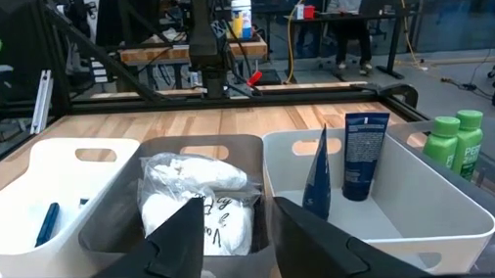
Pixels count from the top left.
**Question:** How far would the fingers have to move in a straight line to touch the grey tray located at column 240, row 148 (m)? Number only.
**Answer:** 0.254

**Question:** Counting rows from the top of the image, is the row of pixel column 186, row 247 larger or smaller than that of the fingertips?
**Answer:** larger

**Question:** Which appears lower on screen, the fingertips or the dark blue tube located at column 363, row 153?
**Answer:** the fingertips

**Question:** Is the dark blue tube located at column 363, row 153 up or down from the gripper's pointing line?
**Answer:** down

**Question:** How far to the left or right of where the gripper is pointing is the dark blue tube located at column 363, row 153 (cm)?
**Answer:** 15.3 right

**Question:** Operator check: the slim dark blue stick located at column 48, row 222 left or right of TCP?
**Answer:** left

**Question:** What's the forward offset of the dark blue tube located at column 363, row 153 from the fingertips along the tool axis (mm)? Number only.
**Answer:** 233

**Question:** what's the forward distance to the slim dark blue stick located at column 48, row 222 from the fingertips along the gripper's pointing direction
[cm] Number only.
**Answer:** 20.8

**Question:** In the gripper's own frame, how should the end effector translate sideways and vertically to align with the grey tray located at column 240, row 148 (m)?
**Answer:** 0.019 right / 0.057 down

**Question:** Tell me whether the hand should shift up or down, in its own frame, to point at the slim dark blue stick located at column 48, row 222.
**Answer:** down

